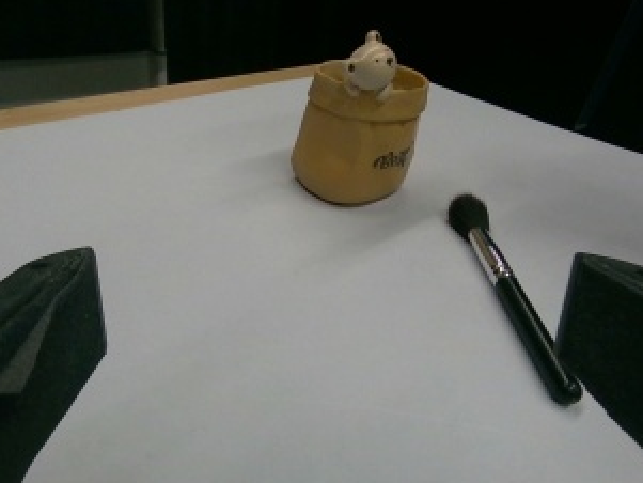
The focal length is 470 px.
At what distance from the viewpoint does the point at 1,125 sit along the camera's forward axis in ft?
1.214

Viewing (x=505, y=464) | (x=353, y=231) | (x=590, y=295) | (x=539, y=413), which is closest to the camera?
(x=590, y=295)

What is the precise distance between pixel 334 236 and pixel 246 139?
0.491ft

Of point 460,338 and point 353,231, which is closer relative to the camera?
point 460,338

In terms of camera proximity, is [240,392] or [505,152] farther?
[505,152]

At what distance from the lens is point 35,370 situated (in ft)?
0.207

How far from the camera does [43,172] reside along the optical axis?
29.6 cm

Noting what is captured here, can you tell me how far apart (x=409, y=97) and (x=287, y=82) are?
28.5 cm

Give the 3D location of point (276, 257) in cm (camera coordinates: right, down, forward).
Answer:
(-2.6, 0.9, 25.9)

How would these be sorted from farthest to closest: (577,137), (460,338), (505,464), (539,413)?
(577,137) > (460,338) > (539,413) > (505,464)

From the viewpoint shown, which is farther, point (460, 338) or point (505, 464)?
point (460, 338)

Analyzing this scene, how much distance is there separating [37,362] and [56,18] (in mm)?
1782

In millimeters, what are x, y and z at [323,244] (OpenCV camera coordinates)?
(1, 2, 277)

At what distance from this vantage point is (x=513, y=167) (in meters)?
0.419

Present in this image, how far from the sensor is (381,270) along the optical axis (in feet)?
0.870

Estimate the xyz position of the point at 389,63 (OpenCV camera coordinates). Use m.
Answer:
(0.038, -0.100, 0.263)

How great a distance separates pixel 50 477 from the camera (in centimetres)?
14.2

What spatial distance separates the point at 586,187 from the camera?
0.407 m

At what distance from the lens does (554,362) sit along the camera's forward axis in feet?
0.699

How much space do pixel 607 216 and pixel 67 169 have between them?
39.4 cm

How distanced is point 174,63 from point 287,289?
1.757 m

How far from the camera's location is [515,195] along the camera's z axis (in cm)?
37.4

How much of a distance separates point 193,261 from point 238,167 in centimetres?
11.8
